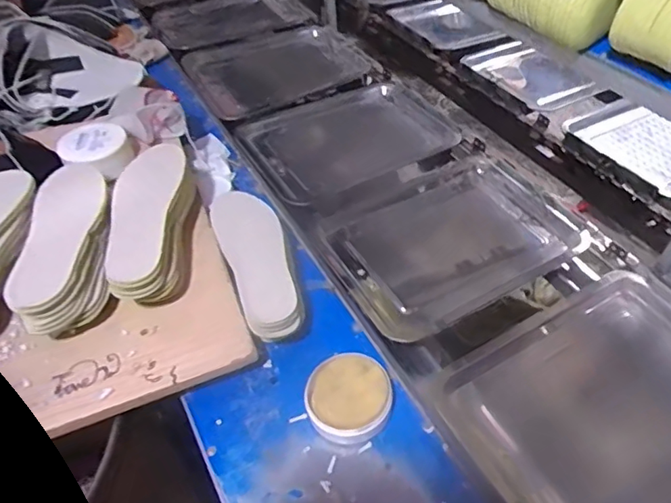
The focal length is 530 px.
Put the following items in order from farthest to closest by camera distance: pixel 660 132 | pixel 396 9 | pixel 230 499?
pixel 396 9, pixel 660 132, pixel 230 499

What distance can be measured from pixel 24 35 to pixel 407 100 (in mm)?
763

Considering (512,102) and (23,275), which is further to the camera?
(512,102)

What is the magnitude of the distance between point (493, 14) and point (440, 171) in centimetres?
33.5

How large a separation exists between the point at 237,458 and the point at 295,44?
41.15 inches

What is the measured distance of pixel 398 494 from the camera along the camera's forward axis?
583 mm

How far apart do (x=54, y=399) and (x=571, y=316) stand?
64.5 cm

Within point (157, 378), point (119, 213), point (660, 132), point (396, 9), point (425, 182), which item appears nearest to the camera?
point (157, 378)

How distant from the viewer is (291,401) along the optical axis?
0.671m

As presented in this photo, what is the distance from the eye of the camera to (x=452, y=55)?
1.236 meters

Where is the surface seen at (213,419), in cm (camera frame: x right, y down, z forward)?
(-14.8, 20.6, 66.4)

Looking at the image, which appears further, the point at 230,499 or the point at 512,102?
the point at 512,102

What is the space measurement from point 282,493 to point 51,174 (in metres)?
0.559

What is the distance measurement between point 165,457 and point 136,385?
1.583 ft

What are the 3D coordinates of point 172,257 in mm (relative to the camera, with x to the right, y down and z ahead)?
(-207, 8, 694)

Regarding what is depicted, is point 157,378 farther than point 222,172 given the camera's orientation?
No

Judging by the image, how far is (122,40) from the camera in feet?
4.629

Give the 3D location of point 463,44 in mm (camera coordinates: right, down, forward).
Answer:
(308, -498, 1270)

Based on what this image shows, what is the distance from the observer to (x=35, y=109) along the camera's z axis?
3.431 ft

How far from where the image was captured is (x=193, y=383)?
2.152ft

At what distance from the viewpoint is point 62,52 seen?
1.128 meters

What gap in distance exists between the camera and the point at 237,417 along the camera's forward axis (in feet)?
2.176

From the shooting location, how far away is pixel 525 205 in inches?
33.16
